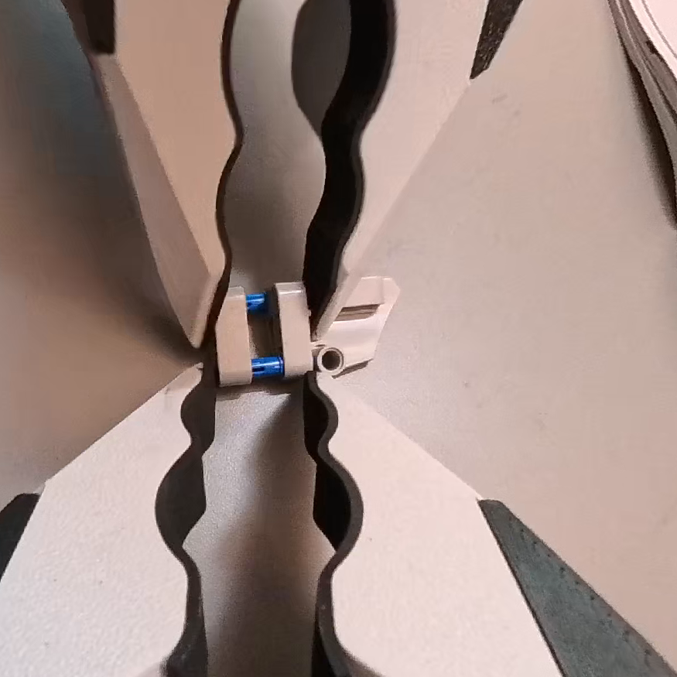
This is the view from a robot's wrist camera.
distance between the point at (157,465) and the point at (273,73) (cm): 14
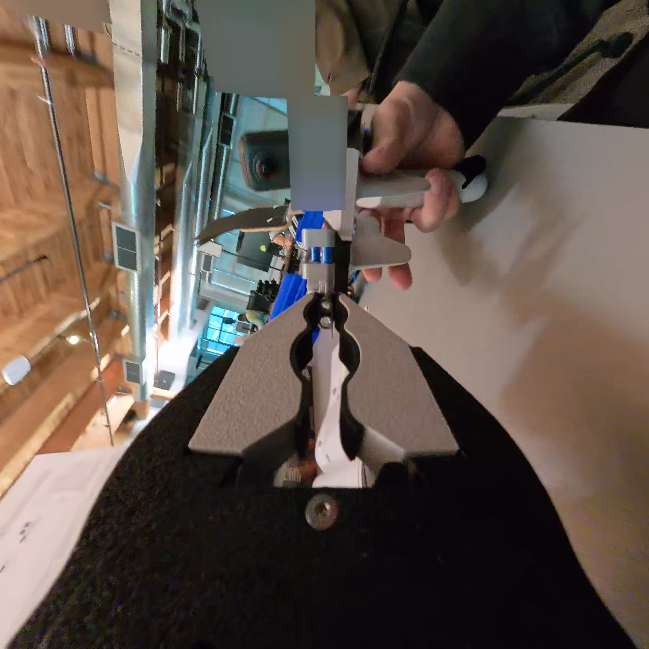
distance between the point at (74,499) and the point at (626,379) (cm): 70
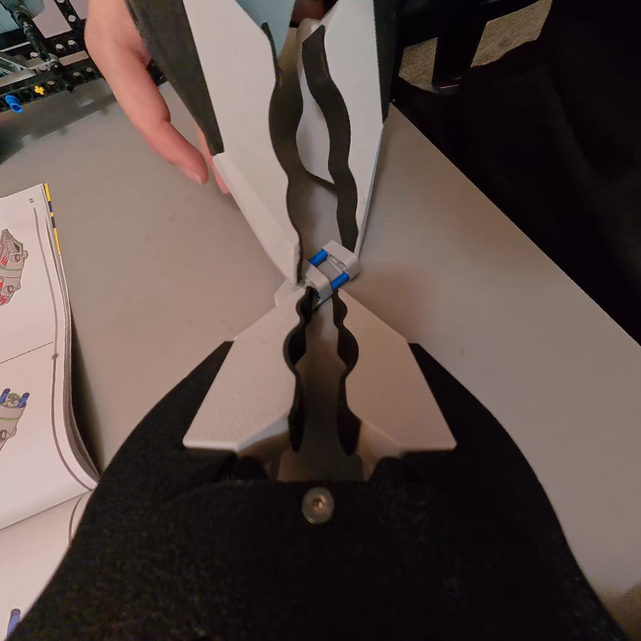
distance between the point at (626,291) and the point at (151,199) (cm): 29
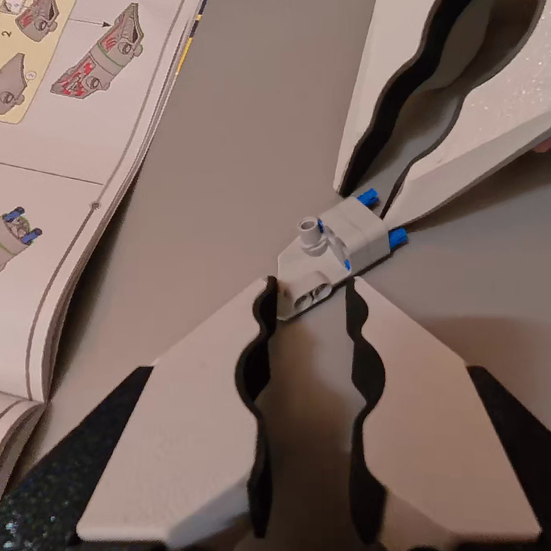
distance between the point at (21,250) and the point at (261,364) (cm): 10
